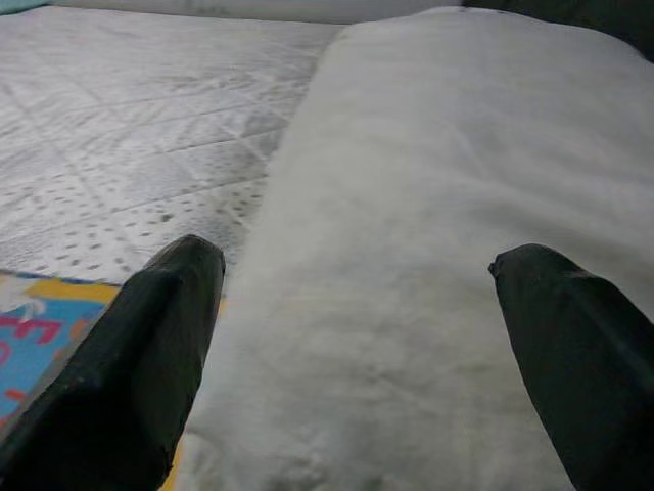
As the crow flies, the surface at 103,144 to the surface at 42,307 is 28.6 centimeters.
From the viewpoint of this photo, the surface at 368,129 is 21.6 centimeters away.
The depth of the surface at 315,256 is 16.8 centimeters.
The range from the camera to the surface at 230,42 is 99.5 centimeters.
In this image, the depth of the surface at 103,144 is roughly 51.3 centimeters.
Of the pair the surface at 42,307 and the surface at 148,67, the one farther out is the surface at 148,67.
